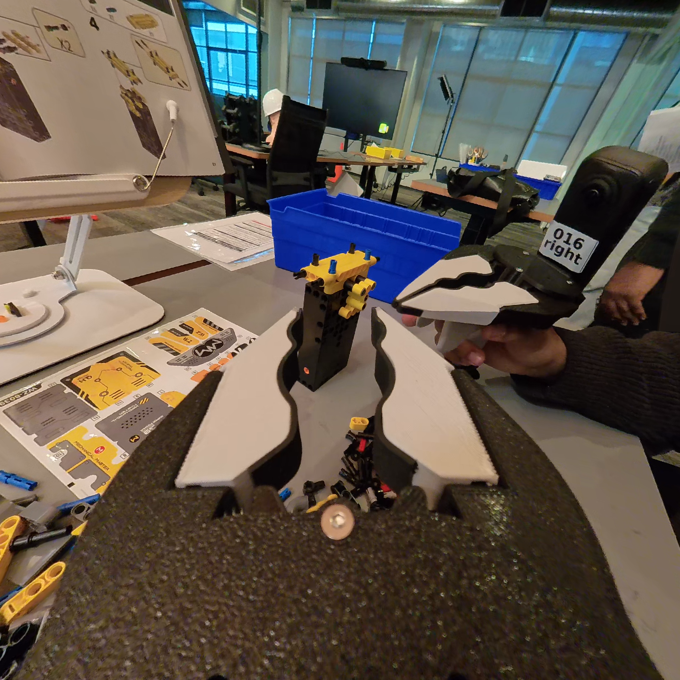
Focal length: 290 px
How far does the camera sit from pixel [266, 100] in m? Just the number.
2.235
In the actual world, pixel [258, 595] is how far from pixel [454, 416] in m? Just the number.
0.058
What's the range from the camera to pixel [581, 268] in m? Just the number.
0.221
